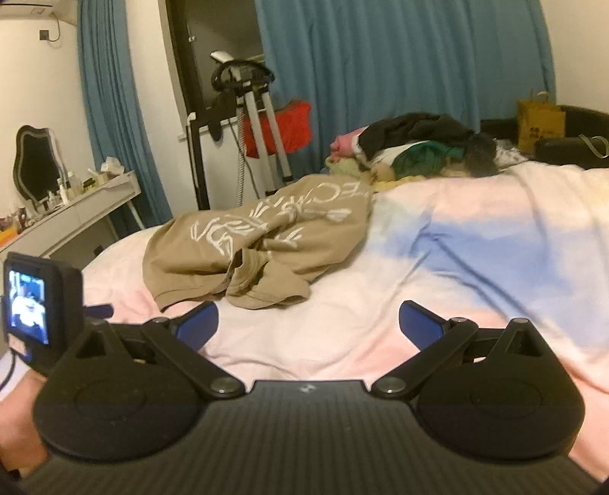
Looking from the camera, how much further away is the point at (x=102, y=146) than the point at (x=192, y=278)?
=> around 42.4 in
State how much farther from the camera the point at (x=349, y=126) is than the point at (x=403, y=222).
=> around 38.2 in
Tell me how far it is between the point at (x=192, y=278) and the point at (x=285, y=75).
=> around 50.0 in
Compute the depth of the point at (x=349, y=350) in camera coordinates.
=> around 9.0 in
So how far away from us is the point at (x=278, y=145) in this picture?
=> around 44.7 in
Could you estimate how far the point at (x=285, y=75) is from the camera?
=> around 49.9 in
